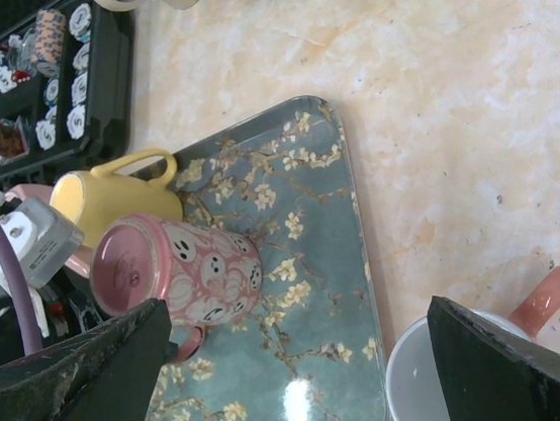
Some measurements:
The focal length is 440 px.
Was the camera aimed too far right to have the handle located at (105, 169) centred?
Options: yes | no
Answer: yes
From the camera's view, which side of the handle located at (105, 169), left or right, is farther from the gripper?
Options: right | left
Answer: left
Should someone who says the yellow mug located at (96, 196) appears left of the gripper in the wrist camera view be corrected?
Options: no | yes
Answer: no
